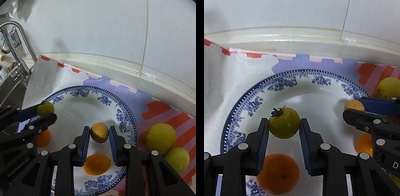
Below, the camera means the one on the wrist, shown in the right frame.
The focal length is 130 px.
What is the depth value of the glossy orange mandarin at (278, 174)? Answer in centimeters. about 9 centimeters
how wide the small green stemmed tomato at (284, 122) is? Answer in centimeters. about 3 centimeters
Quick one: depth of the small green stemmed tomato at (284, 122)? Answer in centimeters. about 10 centimeters
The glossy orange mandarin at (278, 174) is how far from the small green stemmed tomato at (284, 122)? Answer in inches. about 2 inches
